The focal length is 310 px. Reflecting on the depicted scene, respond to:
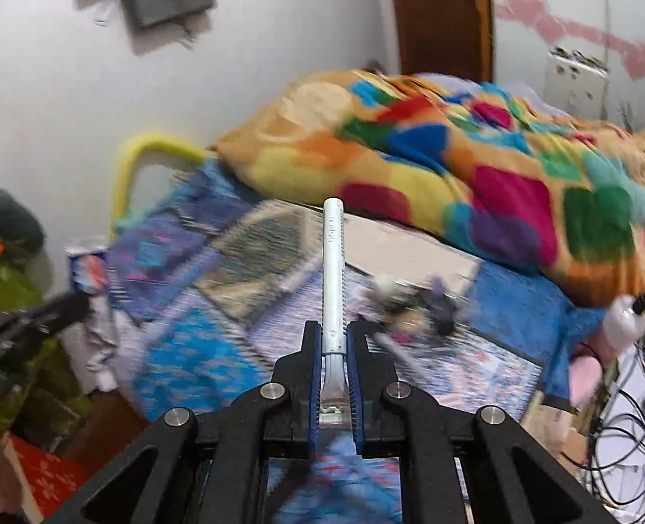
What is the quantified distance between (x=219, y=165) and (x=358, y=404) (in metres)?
0.803

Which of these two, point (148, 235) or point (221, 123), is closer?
point (148, 235)

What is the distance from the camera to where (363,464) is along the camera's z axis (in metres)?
0.249

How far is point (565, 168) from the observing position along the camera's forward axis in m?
0.376

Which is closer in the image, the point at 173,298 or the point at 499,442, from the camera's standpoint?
the point at 499,442

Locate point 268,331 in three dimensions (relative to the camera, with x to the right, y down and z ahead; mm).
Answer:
(-69, 89, 379)

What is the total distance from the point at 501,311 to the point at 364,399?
328 millimetres

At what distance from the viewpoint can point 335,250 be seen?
0.443 ft

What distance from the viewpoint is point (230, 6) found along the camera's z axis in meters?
1.069

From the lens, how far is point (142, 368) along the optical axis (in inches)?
15.33

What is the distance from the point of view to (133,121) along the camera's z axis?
99.2 cm

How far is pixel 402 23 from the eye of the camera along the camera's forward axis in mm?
2041

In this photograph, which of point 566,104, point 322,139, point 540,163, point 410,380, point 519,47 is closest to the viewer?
point 410,380

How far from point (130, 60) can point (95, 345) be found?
4.187 feet

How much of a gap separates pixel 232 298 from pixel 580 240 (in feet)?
1.747

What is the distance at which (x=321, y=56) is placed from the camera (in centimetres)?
173.3

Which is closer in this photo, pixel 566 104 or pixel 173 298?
pixel 173 298

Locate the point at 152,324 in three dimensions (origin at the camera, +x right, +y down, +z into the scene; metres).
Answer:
(-0.263, 0.098, 0.416)

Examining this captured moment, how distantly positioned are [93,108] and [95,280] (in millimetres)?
1166

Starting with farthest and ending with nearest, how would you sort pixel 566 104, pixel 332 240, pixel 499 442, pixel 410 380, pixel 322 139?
pixel 566 104, pixel 322 139, pixel 410 380, pixel 332 240, pixel 499 442

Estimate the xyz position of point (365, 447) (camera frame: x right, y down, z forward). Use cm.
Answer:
(1.1, 4.7, 6.6)

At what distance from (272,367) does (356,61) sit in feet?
8.009

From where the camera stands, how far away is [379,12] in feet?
6.617
